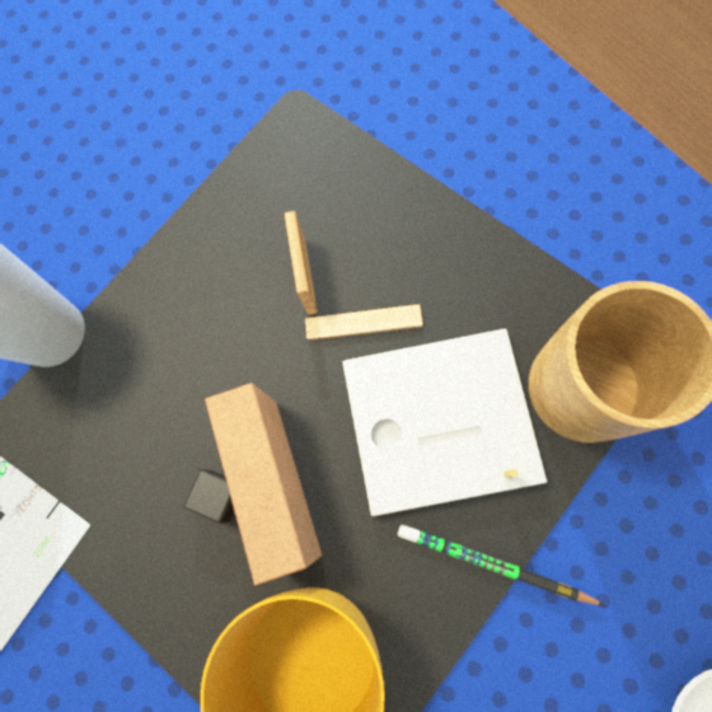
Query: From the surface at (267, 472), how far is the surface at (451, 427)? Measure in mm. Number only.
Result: 129
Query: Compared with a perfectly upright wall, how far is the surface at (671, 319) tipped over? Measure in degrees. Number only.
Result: 0
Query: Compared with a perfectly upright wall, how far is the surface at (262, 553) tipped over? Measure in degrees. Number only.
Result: 90
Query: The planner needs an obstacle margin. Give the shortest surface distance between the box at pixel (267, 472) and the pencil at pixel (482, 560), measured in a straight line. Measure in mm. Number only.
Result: 53
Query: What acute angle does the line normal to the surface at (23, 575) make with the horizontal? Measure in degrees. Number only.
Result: 90
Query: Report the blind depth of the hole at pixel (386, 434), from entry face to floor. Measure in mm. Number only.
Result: 9
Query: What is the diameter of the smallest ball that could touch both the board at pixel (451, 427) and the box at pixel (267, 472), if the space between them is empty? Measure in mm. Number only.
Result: 40
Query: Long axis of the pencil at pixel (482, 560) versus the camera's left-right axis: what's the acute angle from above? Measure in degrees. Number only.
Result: 19
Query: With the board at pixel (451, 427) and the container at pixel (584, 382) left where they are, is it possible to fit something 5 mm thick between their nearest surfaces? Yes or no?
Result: Yes
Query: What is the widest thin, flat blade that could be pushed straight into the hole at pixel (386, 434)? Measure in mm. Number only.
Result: 21
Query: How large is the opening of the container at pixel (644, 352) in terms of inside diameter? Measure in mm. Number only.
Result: 72
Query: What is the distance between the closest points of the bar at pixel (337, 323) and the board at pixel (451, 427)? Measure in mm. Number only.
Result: 18
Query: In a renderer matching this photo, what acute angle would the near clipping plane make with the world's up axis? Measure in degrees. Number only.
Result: 76
